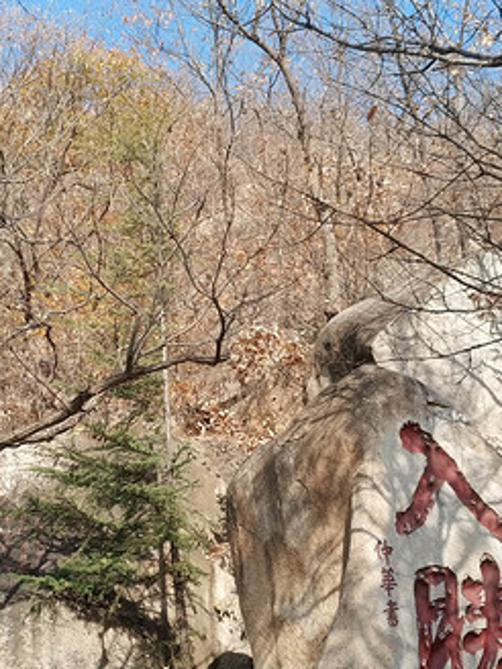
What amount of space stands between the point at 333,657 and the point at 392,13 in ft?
13.9

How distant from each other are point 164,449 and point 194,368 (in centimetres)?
506

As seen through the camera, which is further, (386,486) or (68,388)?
(68,388)

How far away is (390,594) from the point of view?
865 cm

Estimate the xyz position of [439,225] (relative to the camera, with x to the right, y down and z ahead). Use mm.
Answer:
(3173, -1837, 20884)

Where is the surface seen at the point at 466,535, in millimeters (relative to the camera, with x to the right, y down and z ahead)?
(1585, 1479, 9155)

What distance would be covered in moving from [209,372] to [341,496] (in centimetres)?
752

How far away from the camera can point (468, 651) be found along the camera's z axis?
8.70m

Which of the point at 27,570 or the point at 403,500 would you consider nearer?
the point at 403,500

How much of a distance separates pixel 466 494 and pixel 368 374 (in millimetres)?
1220

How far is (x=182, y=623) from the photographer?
454 inches

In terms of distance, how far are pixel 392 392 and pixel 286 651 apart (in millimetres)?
2092

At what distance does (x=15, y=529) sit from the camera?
11.8m

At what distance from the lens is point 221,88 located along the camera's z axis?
18826mm

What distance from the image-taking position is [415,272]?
55.2 ft

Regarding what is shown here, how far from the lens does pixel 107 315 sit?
1563cm

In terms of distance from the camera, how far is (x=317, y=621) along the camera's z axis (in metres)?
9.06

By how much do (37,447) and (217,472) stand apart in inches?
87.5

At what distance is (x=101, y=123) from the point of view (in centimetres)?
1979

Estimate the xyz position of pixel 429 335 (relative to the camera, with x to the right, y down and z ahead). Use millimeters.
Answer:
(1813, 10, 12619)

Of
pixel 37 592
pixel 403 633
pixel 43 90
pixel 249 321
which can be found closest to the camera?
pixel 403 633

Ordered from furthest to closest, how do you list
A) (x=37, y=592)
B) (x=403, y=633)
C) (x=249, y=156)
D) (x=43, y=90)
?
(x=249, y=156), (x=43, y=90), (x=37, y=592), (x=403, y=633)

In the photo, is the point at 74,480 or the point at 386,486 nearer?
the point at 386,486
